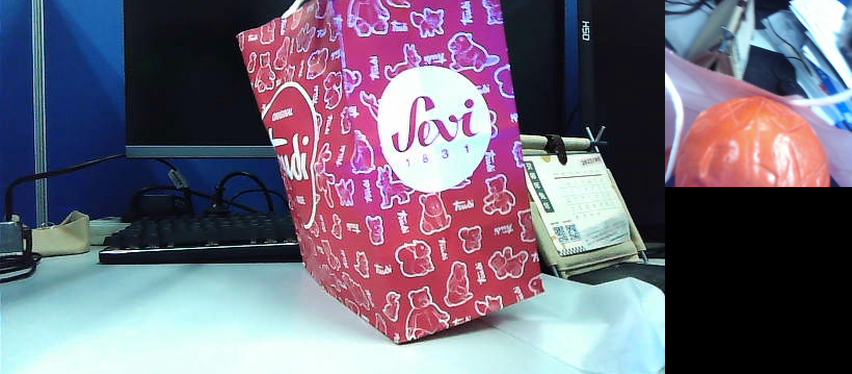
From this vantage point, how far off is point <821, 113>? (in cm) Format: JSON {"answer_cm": 51.7}
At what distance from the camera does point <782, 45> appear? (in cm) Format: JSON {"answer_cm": 54.3}
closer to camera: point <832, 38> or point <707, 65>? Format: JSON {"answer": "point <707, 65>"}
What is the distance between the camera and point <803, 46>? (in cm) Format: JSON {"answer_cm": 48.7}
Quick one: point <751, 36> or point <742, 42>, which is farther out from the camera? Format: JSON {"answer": "point <751, 36>"}
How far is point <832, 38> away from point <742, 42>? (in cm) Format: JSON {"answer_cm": 26.8}
